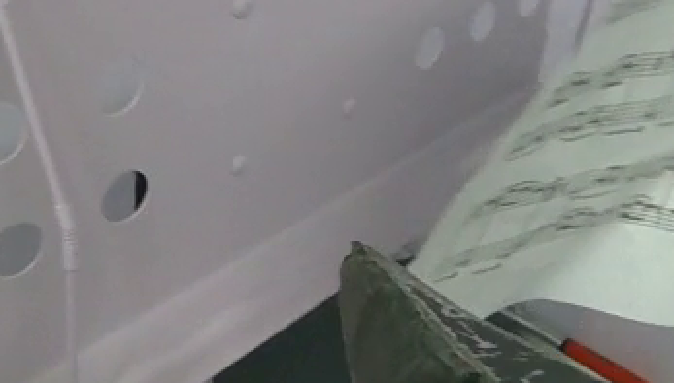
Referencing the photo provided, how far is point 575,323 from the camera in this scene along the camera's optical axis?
3.475 ft

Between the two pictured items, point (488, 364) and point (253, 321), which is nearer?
point (488, 364)

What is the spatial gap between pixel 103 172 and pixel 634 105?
174 mm

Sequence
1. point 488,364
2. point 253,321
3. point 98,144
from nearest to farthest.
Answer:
point 488,364
point 98,144
point 253,321

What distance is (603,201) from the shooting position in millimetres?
297

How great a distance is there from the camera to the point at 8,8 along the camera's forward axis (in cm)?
21.3

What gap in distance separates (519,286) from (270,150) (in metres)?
0.104

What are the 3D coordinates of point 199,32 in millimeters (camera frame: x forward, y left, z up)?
(273, 46, 53)

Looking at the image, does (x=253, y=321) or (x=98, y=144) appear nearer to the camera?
(x=98, y=144)

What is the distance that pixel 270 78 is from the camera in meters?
0.313

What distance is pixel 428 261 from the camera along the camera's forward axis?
0.332m

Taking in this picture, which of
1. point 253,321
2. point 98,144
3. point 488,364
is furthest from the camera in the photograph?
point 253,321

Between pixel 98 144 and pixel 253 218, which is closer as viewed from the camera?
pixel 98 144

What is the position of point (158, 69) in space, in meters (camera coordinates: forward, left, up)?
(0.266, 0.058, 0.040)

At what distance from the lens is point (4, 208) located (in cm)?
24.1

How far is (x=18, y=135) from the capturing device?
0.766 feet

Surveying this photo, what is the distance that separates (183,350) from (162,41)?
11.8 cm

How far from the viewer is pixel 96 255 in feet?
0.920

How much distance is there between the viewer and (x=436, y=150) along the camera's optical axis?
436 mm

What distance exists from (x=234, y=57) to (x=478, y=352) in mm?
210

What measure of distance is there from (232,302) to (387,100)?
0.386ft

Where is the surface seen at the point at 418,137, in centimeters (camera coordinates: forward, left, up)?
(42.0, -3.7, 2.7)

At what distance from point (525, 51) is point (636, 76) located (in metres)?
0.180
